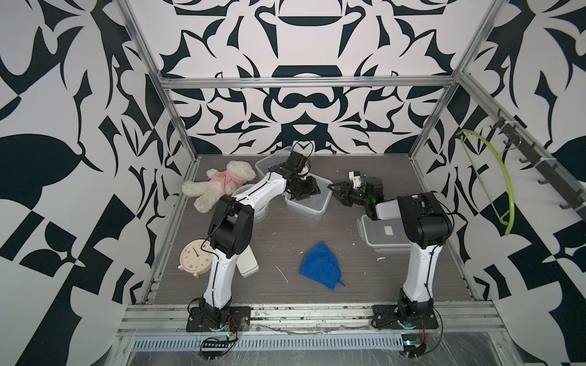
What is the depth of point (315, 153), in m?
1.259
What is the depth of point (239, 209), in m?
0.573
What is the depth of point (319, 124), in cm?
113.0
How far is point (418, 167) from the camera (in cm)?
123.8
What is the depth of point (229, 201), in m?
0.555
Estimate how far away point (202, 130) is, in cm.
115.4
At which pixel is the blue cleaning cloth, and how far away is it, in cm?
(319, 264), 83.2 cm
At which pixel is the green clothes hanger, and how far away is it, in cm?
(463, 140), 88.6 cm
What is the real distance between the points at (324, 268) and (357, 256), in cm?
15.1
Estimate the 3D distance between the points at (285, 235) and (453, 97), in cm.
91.4
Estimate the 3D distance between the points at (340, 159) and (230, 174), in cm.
58.8
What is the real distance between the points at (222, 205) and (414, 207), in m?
0.484
